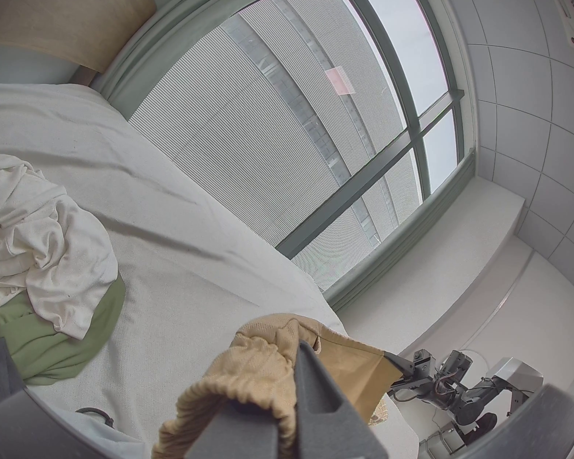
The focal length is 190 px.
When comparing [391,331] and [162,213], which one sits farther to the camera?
[391,331]

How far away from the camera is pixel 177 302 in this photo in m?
0.289

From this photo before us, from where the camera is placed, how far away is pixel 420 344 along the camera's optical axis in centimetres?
182.4

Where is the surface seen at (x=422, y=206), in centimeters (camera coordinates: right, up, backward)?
(145.3, 26.3, -179.6)

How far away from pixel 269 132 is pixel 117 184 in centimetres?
90.4

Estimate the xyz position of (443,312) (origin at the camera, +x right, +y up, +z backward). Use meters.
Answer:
(1.562, -0.791, -1.451)

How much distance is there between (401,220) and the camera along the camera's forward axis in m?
1.871

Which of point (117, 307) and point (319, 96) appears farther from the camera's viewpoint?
point (319, 96)

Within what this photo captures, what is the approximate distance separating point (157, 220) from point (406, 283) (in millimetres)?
2199

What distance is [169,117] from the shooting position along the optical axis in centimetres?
79.0

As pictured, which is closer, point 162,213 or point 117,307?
point 117,307

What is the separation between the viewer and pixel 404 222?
5.883ft

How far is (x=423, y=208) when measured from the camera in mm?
1777

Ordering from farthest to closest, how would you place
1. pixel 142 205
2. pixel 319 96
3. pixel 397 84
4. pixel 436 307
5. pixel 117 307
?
pixel 436 307 → pixel 397 84 → pixel 319 96 → pixel 142 205 → pixel 117 307

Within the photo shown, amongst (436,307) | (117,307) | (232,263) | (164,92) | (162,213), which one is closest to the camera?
(117,307)

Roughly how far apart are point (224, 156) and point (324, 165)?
699mm

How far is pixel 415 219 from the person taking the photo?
1.769 metres

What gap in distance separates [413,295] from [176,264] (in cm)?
213.6

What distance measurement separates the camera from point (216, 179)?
106.2 centimetres

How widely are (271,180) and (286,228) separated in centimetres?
41.7

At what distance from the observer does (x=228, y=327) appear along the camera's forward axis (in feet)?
1.139

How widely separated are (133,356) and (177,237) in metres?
0.304

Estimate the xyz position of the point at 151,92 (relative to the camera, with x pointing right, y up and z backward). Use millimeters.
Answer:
(-653, 684, -687)
